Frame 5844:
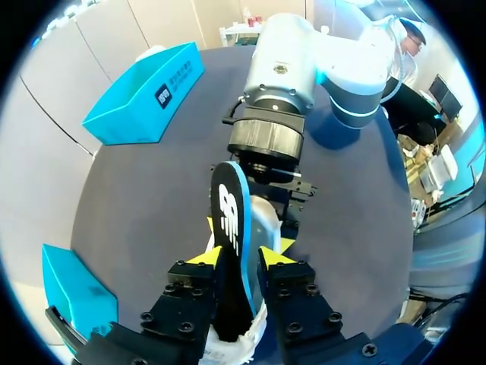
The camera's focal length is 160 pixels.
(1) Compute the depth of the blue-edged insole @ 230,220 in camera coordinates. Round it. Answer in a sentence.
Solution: The distance between the camera and the blue-edged insole @ 230,220 comes out to 12 cm.
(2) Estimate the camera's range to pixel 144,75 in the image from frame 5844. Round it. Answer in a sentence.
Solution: Relative to the camera, pixel 144,75 in the image from frame 5844 sits at a depth of 48 cm.
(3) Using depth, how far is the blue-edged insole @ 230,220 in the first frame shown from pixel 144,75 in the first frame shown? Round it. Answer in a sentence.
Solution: In the real scene, the blue-edged insole @ 230,220 in the first frame shown and pixel 144,75 in the first frame shown are separated by 76 cm, point to point.
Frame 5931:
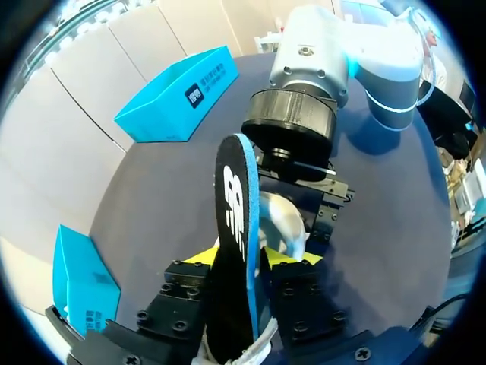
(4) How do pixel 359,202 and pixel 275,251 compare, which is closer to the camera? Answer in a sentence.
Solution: When pixel 359,202 and pixel 275,251 are compared by distance to the camera, the closer is pixel 275,251.
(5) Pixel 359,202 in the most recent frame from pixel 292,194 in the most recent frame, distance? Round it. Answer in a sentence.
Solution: The distance of pixel 359,202 in the most recent frame from pixel 292,194 in the most recent frame is about 11 cm.
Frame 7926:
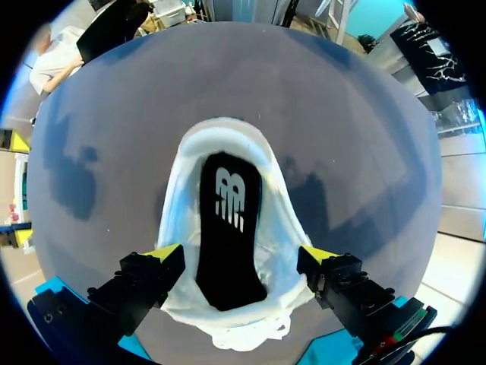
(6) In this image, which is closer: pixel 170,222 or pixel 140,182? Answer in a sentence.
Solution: When pixel 170,222 and pixel 140,182 are compared by distance to the camera, the closer is pixel 170,222.
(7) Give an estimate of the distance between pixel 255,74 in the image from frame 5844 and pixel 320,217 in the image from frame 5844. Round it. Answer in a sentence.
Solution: The 3D distance between pixel 255,74 in the image from frame 5844 and pixel 320,217 in the image from frame 5844 comes to 24 cm.
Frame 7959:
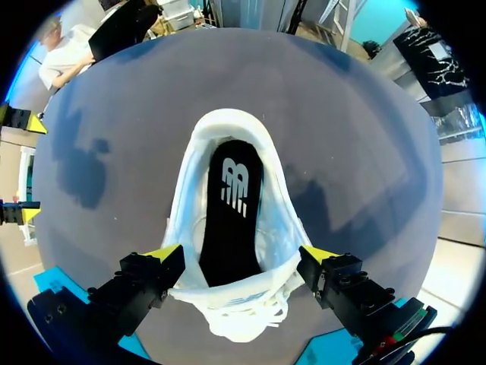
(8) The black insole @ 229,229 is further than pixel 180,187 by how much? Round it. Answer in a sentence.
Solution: With pixel 180,187 set to zero depth, the black insole @ 229,229 sits at 4 cm.
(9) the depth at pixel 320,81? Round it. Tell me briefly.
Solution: Pixel 320,81 is at a depth of 21 cm.
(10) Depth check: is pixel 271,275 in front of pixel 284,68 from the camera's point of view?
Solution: Yes.
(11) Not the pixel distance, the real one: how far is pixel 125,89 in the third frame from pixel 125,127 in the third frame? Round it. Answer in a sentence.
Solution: As the crow flies, pixel 125,89 in the third frame to pixel 125,127 in the third frame is 8 cm.
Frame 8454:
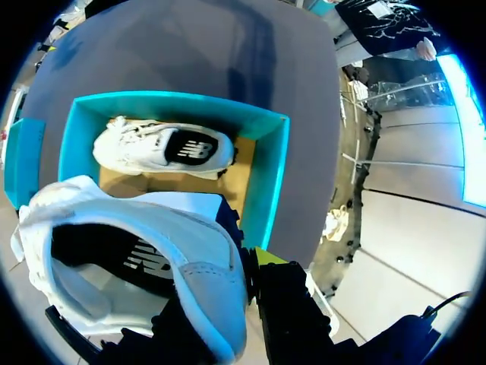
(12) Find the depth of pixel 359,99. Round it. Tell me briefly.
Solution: Pixel 359,99 lies at roughly 123 cm from the camera.
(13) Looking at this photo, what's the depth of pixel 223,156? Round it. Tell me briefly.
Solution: Pixel 223,156 lies at roughly 21 cm from the camera.
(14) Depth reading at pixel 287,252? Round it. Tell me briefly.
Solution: Looking through the camera, pixel 287,252 is about 39 cm away.
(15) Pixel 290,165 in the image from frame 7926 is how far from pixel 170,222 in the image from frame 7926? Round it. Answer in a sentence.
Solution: The distance of pixel 170,222 in the image from frame 7926 from pixel 290,165 in the image from frame 7926 is about 15 cm.
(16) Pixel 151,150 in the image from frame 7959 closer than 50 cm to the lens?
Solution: Yes.
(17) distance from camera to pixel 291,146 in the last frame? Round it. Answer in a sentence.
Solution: The distance between the camera and pixel 291,146 in the last frame comes out to 35 cm.
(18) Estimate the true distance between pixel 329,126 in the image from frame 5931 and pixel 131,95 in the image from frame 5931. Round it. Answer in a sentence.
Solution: The distance separating pixel 329,126 in the image from frame 5931 and pixel 131,95 in the image from frame 5931 is roughly 195 cm.
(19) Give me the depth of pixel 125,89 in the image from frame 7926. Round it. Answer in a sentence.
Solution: The z-distance from the camera to pixel 125,89 in the image from frame 7926 is 18 cm.
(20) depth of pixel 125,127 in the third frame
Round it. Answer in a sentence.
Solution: The distance from the camera to pixel 125,127 in the third frame is 18 cm.
